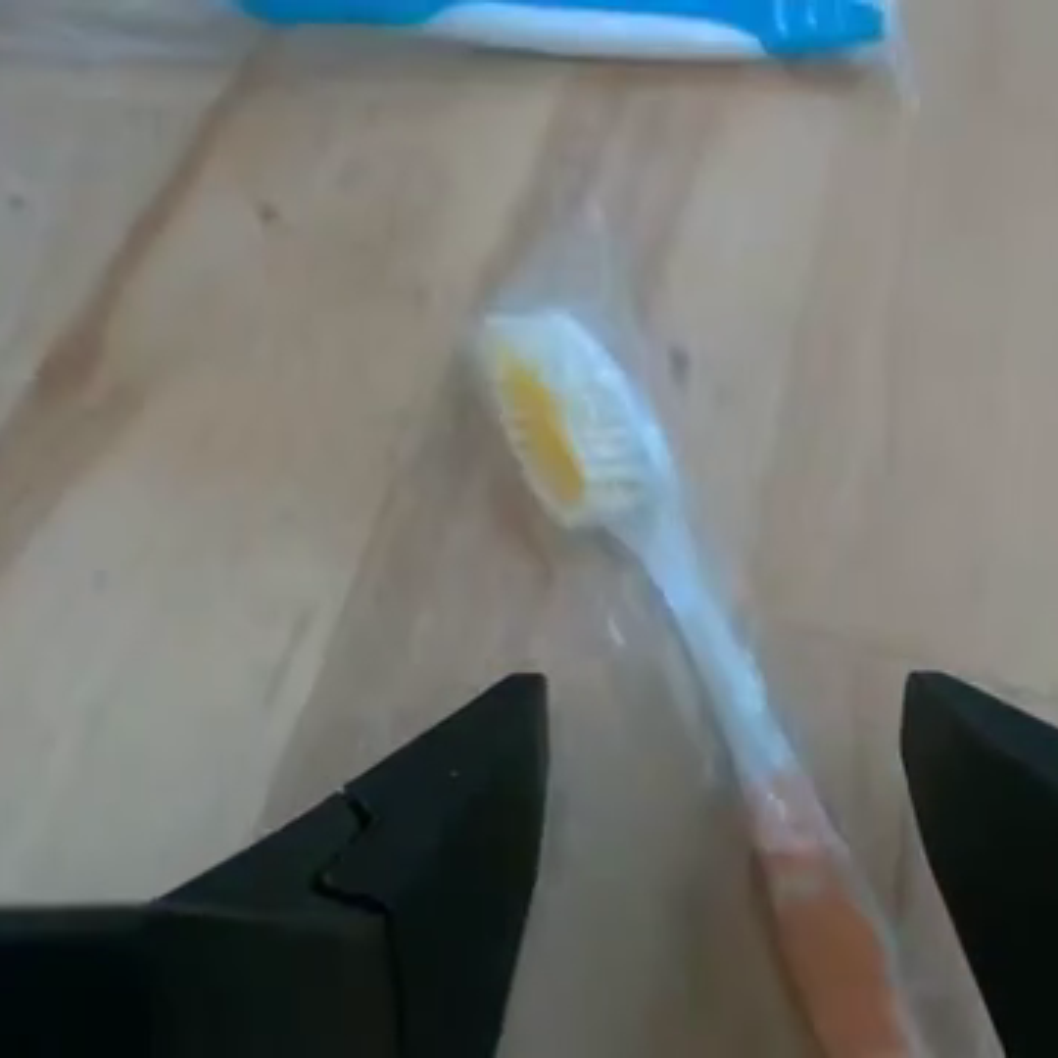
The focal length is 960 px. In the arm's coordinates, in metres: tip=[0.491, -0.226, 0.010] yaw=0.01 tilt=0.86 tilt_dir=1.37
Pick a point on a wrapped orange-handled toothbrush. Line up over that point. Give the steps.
Wrapped orange-handled toothbrush: pixel (671, 601)
Spot straight below the gripper: (695, 729)
Gap right in the image ≈ -0.003 m
Gap up in the image ≈ 0.017 m
Image right, in the arm's axes = (cos(yaw), sin(yaw)) = (cos(0.01), sin(0.01)) = (1.000, 0.010)
Image up, in the arm's axes = (-sin(yaw), cos(yaw)) = (-0.010, 1.000)
Move = gap right · image right + gap up · image up = -0.003 · (1.000, 0.010) + 0.017 · (-0.010, 1.000) = (-0.003, 0.017) m
New position = tip + move = (0.491, -0.226) + (-0.003, 0.017) = (0.488, -0.209) m
Length of the move = √((-0.003)² + 0.017²) = 0.017 m
Lined up to begin with (within 0.02 m)? 0.017 < 0.02, so yes
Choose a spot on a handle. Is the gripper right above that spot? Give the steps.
Handle: pixel (797, 880)
Spot straight below the gripper: (695, 729)
Gap right in the image ≈ 0.012 m
Gap up in the image ≈ -0.018 m
Image right, in the arm's axes = (cos(yaw), sin(yaw)) = (cos(0.01), sin(0.01)) = (1.000, 0.010)
Image up, in the arm's axes = (-sin(yaw), cos(yaw)) = (-0.010, 1.000)
Move = gap right · image right + gap up · image up = 0.012 · (1.000, 0.010) + (-0.018) · (-0.010, 1.000) = (0.012, -0.018) m
New position = tip + move = (0.491, -0.226) + (0.012, -0.018) = (0.503, -0.244) m
Length of the move = √(0.012² + (-0.018)²) = 0.022 m
Lined up (within 0.02 m)? 0.022 ≥ 0.02, so no
